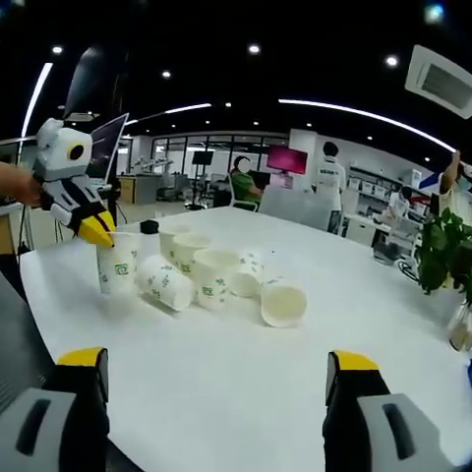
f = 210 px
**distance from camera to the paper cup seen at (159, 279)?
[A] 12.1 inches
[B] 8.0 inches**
A

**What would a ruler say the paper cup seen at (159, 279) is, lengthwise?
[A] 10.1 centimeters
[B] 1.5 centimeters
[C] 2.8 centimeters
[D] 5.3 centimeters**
A

